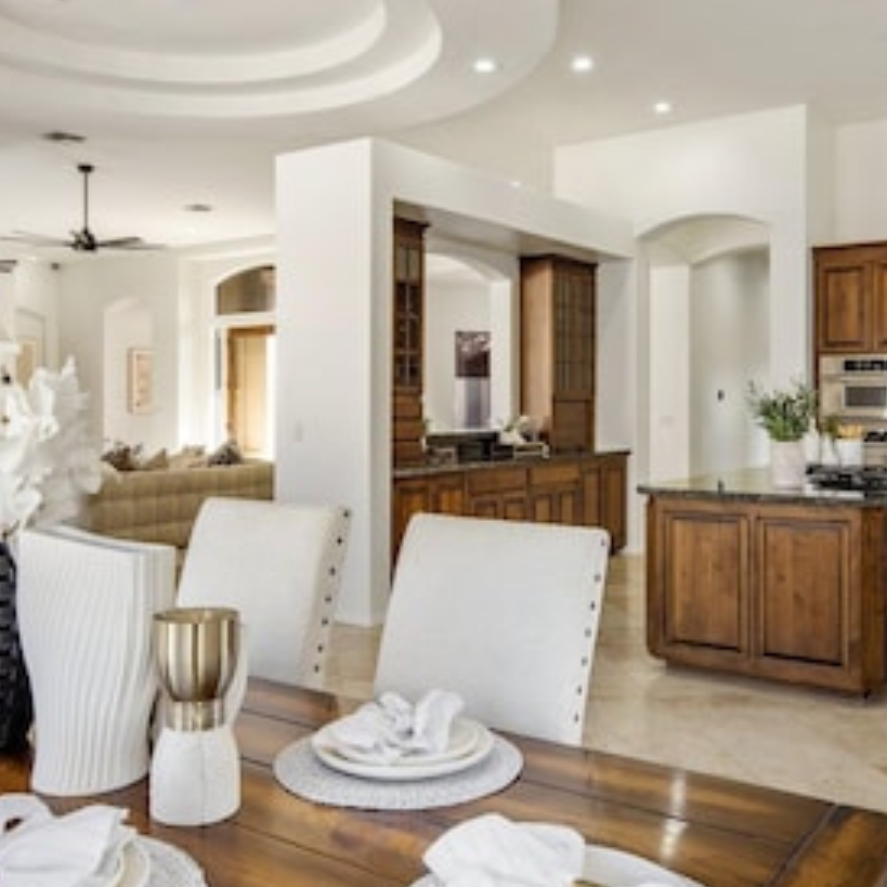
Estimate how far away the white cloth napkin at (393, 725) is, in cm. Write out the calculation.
Opposite edges: (324, 730), (456, 722)
Physical size ≈ 18.1 cm
Apparent size = sqrt((456 - 324)^2 + (730 - 722)^2) = 132 px
Focal length ≈ 1100 px
Distance = focal length * physical size / apparent size = 1100 * 18.1 / 132 = 150.8 cm
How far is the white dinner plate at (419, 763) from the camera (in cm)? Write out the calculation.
Opposite edges: (311, 753), (495, 743)
Physical size ≈ 24.5 cm
Apparent size = sqrt((495 - 311)^2 + (753 - 743)^2) = 184 px
Distance = focal length * physical size / apparent size = 1100 * 24.5 / 184 = 146.5 cm
